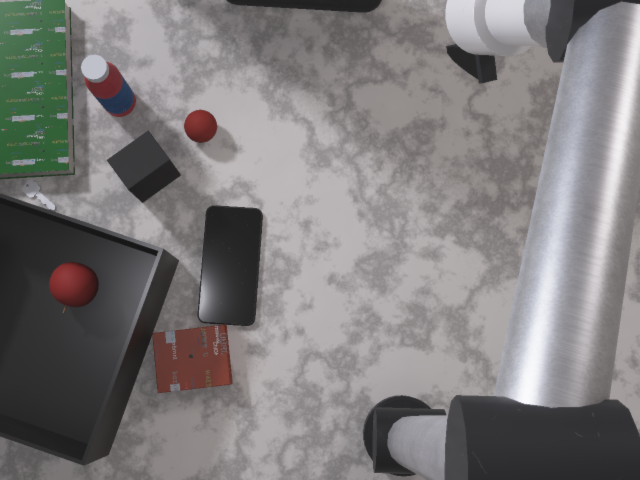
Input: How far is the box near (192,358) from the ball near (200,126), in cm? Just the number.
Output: 29.3
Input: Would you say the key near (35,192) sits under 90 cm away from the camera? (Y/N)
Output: N.
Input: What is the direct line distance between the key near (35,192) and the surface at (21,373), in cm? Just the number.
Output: 23.4
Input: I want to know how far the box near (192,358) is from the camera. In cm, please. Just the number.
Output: 110.6
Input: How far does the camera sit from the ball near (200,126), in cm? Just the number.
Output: 113.4
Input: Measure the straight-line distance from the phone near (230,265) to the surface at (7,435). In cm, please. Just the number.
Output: 33.4
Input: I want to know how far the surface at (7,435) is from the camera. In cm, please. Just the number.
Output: 100.4
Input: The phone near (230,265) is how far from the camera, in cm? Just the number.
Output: 114.4
